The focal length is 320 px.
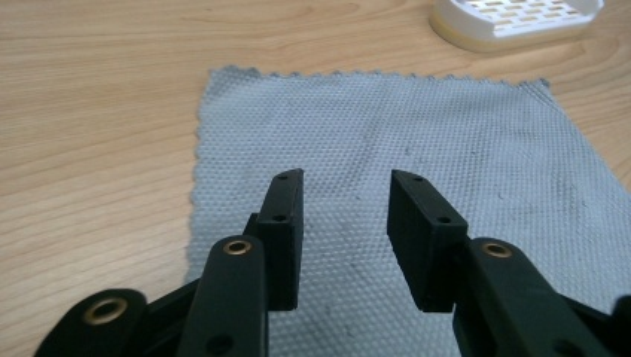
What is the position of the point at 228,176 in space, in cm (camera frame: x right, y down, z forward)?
(-4.1, -0.1, 15.1)

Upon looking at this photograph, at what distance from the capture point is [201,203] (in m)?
0.141

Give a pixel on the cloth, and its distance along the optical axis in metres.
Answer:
(387, 149), 0.177 metres

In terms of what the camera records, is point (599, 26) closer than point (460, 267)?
No

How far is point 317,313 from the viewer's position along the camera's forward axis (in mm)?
124

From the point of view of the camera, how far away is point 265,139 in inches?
6.61

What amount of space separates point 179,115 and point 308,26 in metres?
0.124

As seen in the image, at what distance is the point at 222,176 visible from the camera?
15.0 centimetres

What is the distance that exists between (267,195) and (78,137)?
122 mm

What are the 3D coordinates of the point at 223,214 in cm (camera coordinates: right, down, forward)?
(-3.9, 1.6, 13.9)

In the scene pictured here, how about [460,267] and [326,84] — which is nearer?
[460,267]

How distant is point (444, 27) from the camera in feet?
0.821

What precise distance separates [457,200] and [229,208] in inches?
4.42

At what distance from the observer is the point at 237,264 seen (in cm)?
6.3

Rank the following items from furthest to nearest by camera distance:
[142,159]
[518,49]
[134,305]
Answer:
[518,49]
[142,159]
[134,305]

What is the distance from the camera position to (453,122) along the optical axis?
19.9 centimetres

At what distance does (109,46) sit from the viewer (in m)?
0.192

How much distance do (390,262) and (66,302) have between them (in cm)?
12.4
